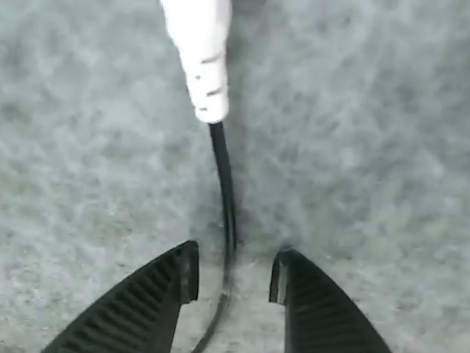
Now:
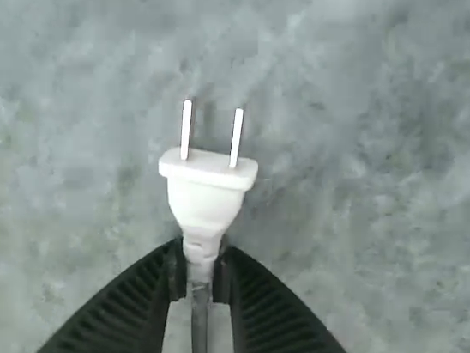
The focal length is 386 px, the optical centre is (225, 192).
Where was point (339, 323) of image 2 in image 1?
[375, 308]
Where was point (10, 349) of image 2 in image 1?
[38, 300]
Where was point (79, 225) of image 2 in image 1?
[117, 192]
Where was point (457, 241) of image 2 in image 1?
out of view
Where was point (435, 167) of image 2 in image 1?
out of view
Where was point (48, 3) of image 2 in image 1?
out of view
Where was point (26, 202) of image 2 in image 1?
[62, 164]
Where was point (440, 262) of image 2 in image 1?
out of view
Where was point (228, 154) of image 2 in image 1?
moved
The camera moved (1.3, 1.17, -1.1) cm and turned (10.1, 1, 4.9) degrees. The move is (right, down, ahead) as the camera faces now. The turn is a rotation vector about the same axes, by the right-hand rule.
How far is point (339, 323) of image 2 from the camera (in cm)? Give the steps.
In image 1: (375, 308)
Lens distortion: small
Without the rotation = (375, 308) rotated by (-10.1, -1, -4.9) degrees = (390, 372)
Shift in x = 390 - 339 = 51 px
Pixels from centre = 390 - 225 = 165 px
Depth = (focal length * move right - pixels from centre * move ahead) / shift = (386 * 1.3 - 165 * (-1.1)) / 51 = (501.8 - (-181.5)) / 51 = 683.3 / 51 = 13.4 cm
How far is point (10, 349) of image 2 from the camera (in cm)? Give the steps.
In image 1: (38, 300)
Lens distortion: small
Without the rotation = (38, 300) rotated by (-10.1, -1, -4.9) degrees = (29, 397)
Shift in y = 397 - 349 = 48 px
Pixels from centre = 397 - 192 = 205 px
Depth = (focal length * move down - pixels from centre * move ahead) / shift = (386 * 1.17 - 205 * (-1.1)) / 48 = (451.62 - (-225.5)) / 48 = 677.12 / 48 = 14.1 cm
